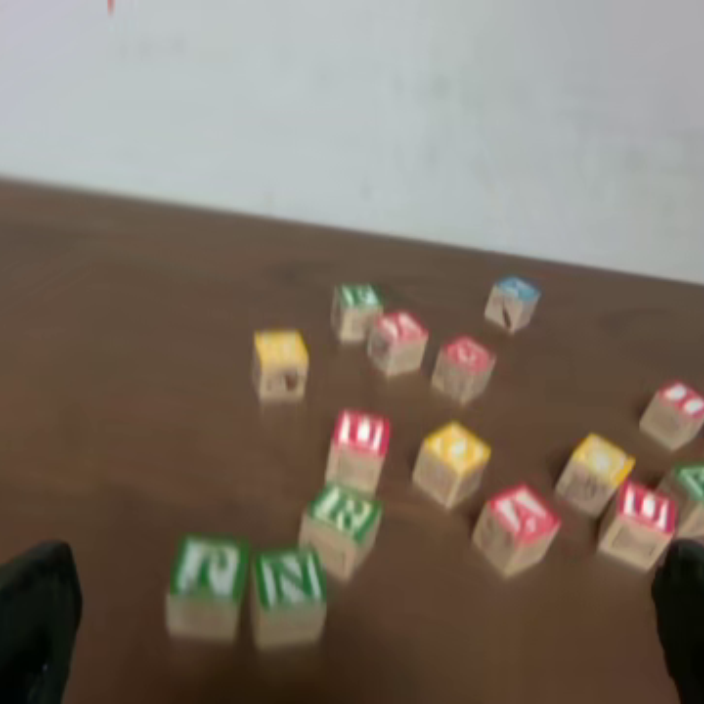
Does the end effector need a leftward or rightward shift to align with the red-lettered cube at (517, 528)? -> right
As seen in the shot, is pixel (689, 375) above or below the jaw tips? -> above
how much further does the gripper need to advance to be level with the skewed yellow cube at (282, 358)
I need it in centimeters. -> 28.4 centimeters
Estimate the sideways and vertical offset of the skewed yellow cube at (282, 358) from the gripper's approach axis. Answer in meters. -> left 0.050 meters, down 0.106 meters
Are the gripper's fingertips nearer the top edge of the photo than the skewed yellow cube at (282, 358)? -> no
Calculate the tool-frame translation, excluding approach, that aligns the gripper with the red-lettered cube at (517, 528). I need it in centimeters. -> right 7.8 centimeters, down 14.7 centimeters
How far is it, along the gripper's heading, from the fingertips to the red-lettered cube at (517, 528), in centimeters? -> 17.6 centimeters
